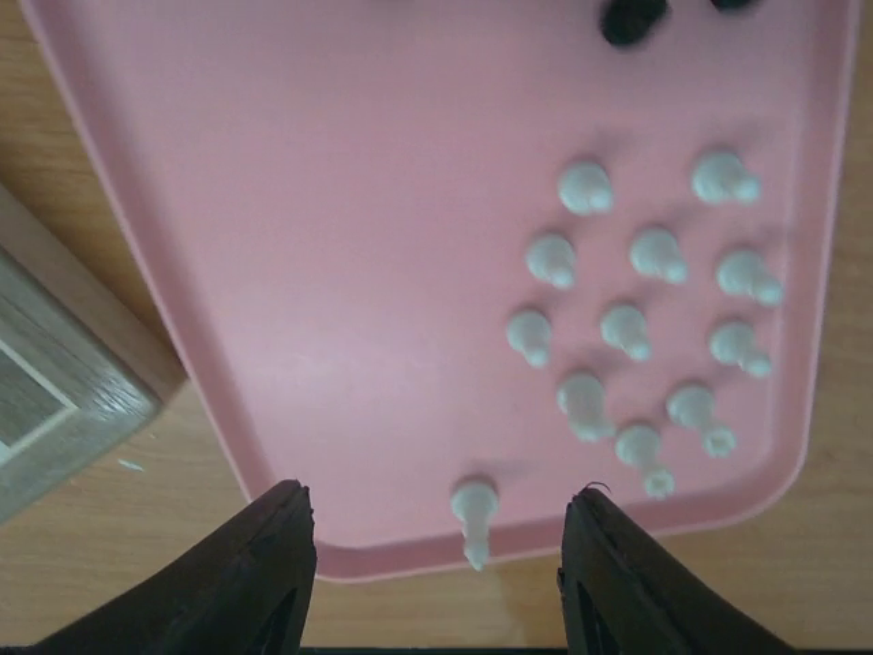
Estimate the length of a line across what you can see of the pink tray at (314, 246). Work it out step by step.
Real size ≈ 22.4 cm
Opposite edges: (153, 289), (824, 289)
Size in pixels = 824 - 153 = 671 px
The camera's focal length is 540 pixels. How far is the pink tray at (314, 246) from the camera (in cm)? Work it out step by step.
Distance = focal length * real size / size in pixels = 540 * 22.4 / 671 = 18.0 cm
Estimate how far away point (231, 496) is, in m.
0.230
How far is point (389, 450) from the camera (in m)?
0.218
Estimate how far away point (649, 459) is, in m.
0.204
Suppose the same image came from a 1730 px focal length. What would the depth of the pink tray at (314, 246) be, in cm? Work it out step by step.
Distance = focal length * real size / size in pixels = 1730 * 22.4 / 671 = 57.8 cm
